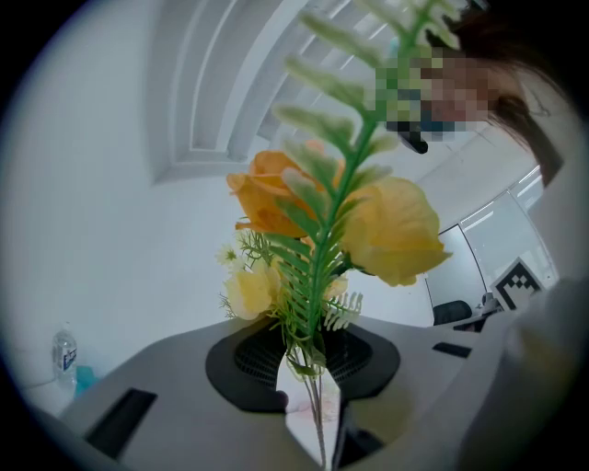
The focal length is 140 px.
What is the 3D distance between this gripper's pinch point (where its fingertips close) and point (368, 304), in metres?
0.913

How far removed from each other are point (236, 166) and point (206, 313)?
2.596 feet

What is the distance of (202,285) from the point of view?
1.379ft

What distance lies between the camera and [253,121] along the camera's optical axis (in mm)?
604

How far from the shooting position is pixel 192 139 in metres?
0.613

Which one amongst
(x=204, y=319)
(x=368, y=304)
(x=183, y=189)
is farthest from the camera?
(x=368, y=304)

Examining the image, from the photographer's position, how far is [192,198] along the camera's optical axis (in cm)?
53.7

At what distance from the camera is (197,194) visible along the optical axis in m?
0.557

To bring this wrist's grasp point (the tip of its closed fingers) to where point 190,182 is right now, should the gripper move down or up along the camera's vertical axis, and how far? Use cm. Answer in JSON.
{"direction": "up", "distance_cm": 32.6}

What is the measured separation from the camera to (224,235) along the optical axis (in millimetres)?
545

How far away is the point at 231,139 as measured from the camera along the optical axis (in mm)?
684

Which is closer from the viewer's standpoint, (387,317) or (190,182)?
(190,182)

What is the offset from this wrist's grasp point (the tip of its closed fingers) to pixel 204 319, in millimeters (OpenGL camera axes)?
(-312, -218, -263)

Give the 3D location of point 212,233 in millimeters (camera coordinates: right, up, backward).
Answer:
(-348, 20, -522)

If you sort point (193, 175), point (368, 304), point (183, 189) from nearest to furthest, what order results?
point (183, 189) < point (193, 175) < point (368, 304)

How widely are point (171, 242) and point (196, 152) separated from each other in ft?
1.981

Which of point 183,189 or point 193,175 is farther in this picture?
point 193,175

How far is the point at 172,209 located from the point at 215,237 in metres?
0.233

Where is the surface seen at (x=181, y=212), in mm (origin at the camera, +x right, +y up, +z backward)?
(-485, 110, -485)

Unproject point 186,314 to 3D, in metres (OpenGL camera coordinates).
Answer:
(-0.359, -0.249, -0.349)

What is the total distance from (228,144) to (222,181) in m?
0.280

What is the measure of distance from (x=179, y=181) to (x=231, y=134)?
409 mm

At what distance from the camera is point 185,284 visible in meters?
0.389

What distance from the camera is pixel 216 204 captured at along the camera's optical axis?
1.937 ft

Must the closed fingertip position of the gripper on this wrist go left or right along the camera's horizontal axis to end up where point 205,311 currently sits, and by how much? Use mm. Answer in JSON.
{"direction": "left", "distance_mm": 313}

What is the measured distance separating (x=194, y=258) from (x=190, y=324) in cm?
23.2

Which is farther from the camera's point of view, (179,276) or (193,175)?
(193,175)
